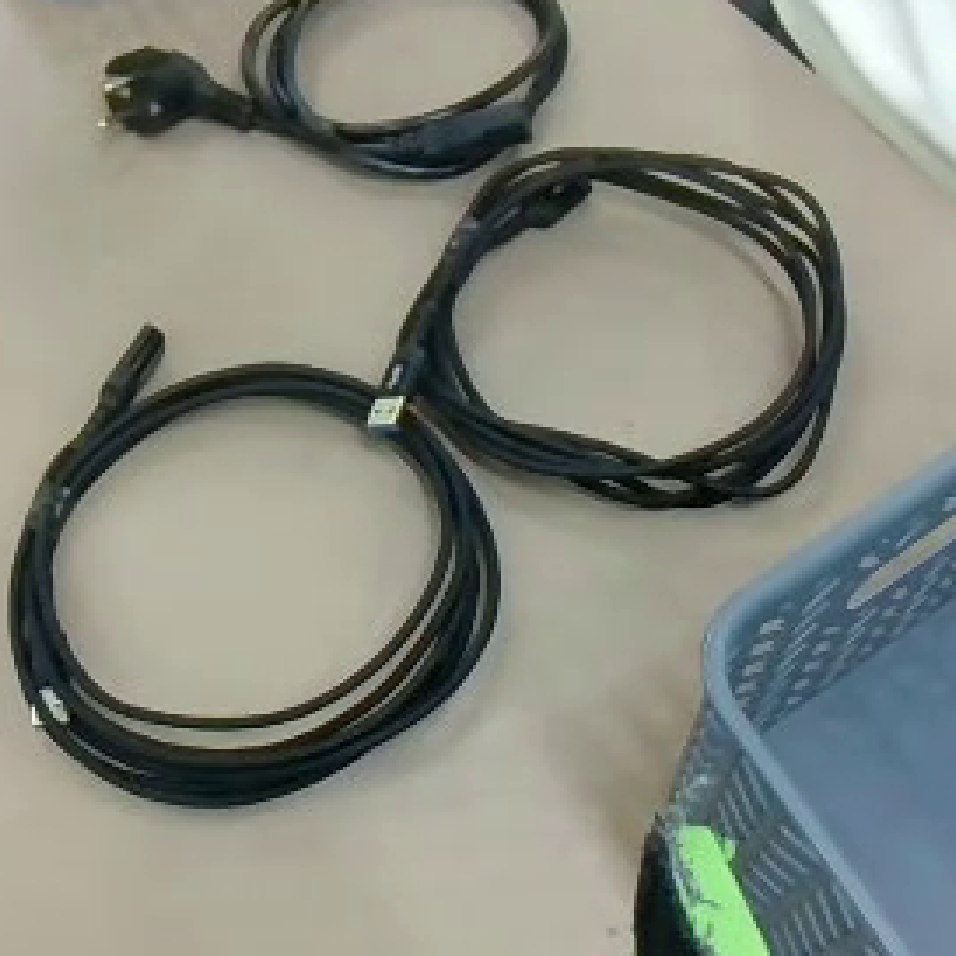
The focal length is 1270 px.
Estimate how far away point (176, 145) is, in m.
0.55
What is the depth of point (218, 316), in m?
0.50
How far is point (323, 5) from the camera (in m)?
0.60
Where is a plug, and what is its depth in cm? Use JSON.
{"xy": [152, 85], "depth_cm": 53.3}
